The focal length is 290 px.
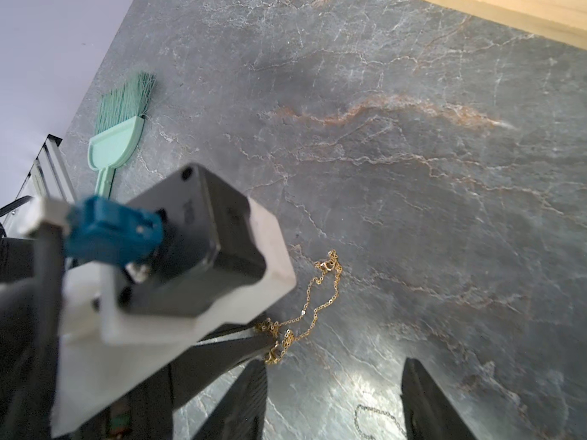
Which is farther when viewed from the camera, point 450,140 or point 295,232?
point 295,232

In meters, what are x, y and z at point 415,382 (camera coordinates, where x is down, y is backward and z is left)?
(0.043, -0.078, -0.035)

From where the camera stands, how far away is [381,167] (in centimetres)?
17.7

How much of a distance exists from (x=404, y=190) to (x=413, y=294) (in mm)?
56

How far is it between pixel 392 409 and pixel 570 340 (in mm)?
87

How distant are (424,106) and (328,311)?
133 millimetres

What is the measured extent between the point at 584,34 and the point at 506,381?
0.157 meters

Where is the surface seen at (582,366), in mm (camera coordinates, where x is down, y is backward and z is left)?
(57, -105, -119)

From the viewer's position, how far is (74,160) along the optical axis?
48.3 cm

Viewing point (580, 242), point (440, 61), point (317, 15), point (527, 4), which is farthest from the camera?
point (317, 15)

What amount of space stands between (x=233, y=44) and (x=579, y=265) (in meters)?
0.326

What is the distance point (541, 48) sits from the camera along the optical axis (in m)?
0.136

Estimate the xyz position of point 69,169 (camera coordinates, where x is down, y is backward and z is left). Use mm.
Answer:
(-72, -485, 333)

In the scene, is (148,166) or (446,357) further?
(148,166)

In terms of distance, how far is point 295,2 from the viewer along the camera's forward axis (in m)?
0.261

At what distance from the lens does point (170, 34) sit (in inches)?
15.42

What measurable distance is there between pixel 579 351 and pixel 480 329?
3.7 cm

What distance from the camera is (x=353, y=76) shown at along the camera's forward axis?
0.205 m

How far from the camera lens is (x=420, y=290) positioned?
0.488 feet

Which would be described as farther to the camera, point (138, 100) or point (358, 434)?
point (138, 100)

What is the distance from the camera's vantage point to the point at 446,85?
0.162 metres

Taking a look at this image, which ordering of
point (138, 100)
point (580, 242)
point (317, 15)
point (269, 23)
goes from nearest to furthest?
1. point (580, 242)
2. point (317, 15)
3. point (269, 23)
4. point (138, 100)

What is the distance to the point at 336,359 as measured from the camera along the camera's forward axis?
0.558ft
